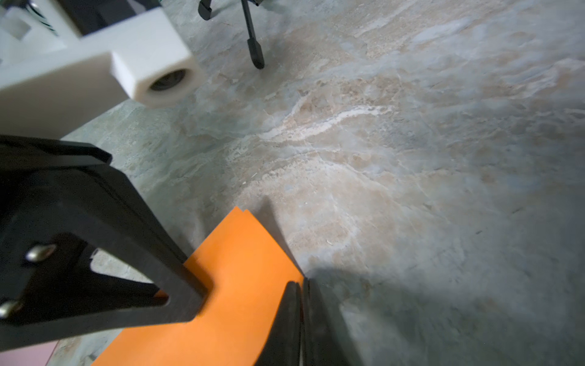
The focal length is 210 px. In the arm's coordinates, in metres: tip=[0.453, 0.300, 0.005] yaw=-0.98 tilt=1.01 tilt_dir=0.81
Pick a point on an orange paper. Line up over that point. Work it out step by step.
Orange paper: at (240, 263)
Where the gripper would land: (298, 297)
Gap right in the picture ≈ -0.033 m
Gap up in the picture ≈ 0.015 m
Picture right, in the arm's axes = (cos(yaw), sin(yaw)) = (cos(-0.98), sin(-0.98)) = (0.557, -0.830)
Picture up, in the arm's axes = (-sin(yaw), cos(yaw)) = (0.830, 0.557)
Move = gap right × picture right + gap up × picture up = -0.033 × (0.557, -0.830) + 0.015 × (0.830, 0.557) = (-0.006, 0.036) m
Goal = tip + move = (0.453, 0.300) + (-0.006, 0.036) = (0.447, 0.336) m
Length of the move = √((-0.006)² + 0.036²) = 0.036 m
Lined up before moving (within 0.02 m)? 0.036 ≥ 0.02, so no
